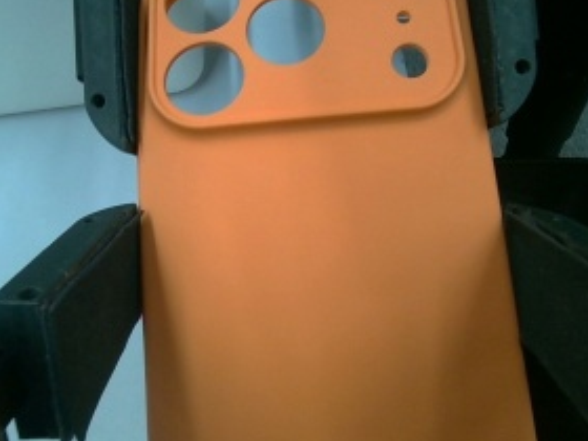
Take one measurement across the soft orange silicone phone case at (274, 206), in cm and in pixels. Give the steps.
True size: about 7.5 cm
Edge pixels: (146, 212), (497, 198)
Size in the image = sqrt((497 - 146)^2 + (212 - 198)^2) = 351 px
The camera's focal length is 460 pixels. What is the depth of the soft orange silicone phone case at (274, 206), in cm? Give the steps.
Depth = focal length * true size / size in the image = 460 * 7.5 / 351 = 9.8 cm
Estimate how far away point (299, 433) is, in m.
0.090
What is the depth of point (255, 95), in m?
0.100
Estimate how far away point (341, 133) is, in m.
0.099
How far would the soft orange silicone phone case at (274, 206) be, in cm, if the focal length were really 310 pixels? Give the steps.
Depth = focal length * true size / size in the image = 310 * 7.5 / 351 = 6.6 cm
